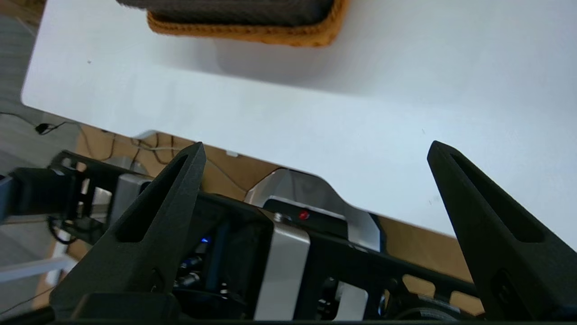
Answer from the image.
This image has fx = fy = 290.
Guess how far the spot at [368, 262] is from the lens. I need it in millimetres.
339 millimetres
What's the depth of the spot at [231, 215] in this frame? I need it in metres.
0.42 metres
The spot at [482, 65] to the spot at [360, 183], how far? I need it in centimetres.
20 centimetres
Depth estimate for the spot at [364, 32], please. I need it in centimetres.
40 centimetres
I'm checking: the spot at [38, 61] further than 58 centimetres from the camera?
yes
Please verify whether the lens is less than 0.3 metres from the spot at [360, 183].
no
